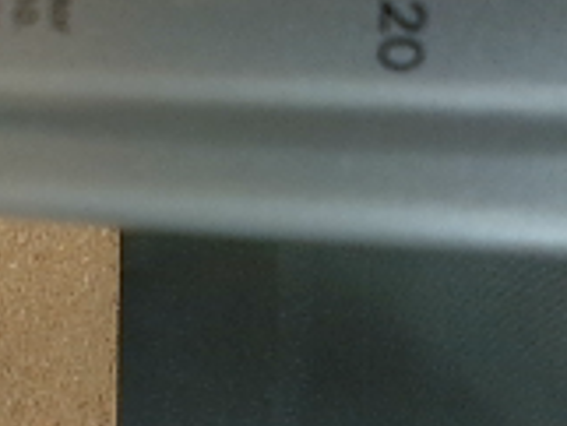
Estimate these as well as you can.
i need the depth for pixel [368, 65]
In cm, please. Around 6.6 cm.
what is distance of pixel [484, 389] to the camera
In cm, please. Estimated at 44.3 cm.
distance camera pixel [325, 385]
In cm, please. The depth is 45.2 cm.
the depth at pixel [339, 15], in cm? Depth: 6.5 cm.
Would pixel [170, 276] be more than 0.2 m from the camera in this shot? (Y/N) Y
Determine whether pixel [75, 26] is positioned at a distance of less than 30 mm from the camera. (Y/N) N
